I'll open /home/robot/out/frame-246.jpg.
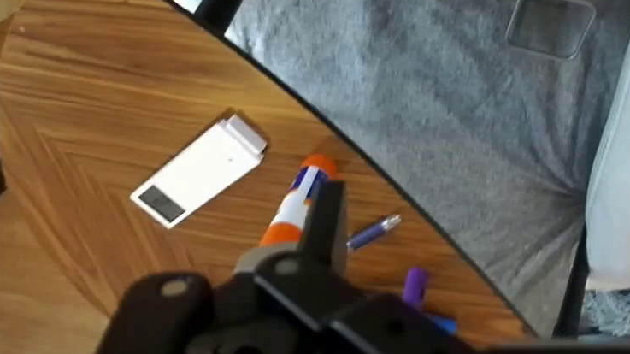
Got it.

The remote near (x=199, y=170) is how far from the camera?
51.6 cm

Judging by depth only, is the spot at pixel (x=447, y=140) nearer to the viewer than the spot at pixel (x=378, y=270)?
no

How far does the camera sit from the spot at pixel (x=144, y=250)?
61.4 cm

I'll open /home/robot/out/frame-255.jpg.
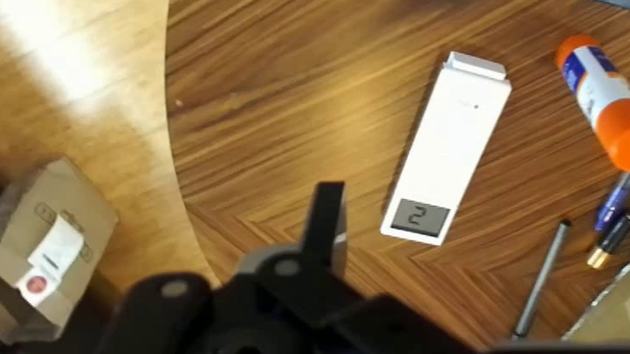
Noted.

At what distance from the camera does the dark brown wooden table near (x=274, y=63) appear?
37.8 cm

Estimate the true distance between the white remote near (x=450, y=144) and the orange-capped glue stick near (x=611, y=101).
11.5 cm

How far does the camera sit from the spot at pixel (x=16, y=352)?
147.5 cm

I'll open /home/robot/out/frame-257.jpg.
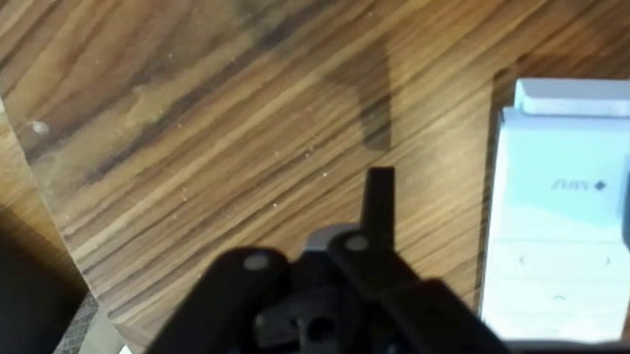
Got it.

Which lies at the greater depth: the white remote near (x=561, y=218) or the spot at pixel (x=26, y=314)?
the spot at pixel (x=26, y=314)

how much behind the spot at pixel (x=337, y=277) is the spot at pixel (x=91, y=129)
7.7 cm

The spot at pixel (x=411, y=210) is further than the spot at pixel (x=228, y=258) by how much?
7.3 cm

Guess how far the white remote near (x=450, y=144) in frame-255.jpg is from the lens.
38.0 cm

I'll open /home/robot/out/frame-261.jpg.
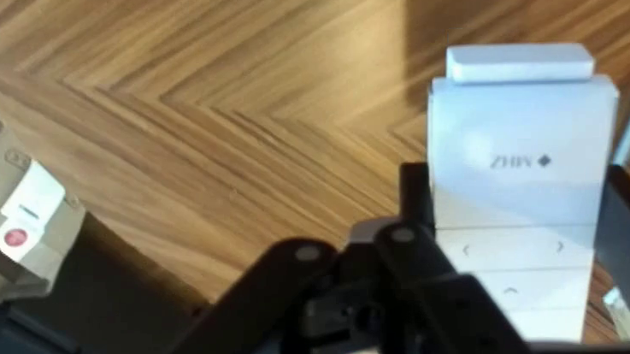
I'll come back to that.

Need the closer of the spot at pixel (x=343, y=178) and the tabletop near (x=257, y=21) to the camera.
the tabletop near (x=257, y=21)

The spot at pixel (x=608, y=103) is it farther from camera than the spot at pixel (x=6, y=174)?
no

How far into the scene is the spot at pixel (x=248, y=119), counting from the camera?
25.8 cm

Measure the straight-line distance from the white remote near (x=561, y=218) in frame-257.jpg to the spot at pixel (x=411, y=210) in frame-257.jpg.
4.6 cm

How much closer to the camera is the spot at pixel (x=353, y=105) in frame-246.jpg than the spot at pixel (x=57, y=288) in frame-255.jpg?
40.2 cm

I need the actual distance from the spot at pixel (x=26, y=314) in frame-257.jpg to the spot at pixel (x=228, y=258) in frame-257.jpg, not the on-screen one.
138.8 cm

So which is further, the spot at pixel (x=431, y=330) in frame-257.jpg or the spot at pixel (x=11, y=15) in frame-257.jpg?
the spot at pixel (x=11, y=15) in frame-257.jpg

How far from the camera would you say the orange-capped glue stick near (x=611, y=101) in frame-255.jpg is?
28.1 cm

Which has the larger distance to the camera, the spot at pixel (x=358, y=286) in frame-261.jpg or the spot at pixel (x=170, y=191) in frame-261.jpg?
the spot at pixel (x=170, y=191) in frame-261.jpg

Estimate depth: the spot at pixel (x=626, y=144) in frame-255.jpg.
26.7 cm

